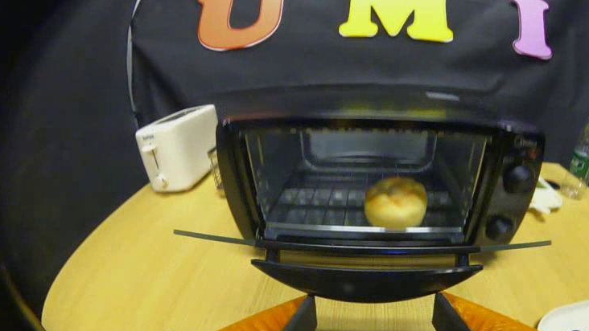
Question: Give me the depth of point (219, 323).
Answer: 8.4 inches

Question: quick q: point (161, 203) under 36 inches from the cam? Write 1 for yes and 0 for no.
Answer: 1

Question: Point (253, 43) is how far from the camera?
Answer: 25.6 inches

Question: is the camera less than 4 inches away from point (429, 243)
Write 1 for yes and 0 for no.
Answer: 0

Question: What is the distance between the camera and point (340, 66)?
Answer: 24.9 inches

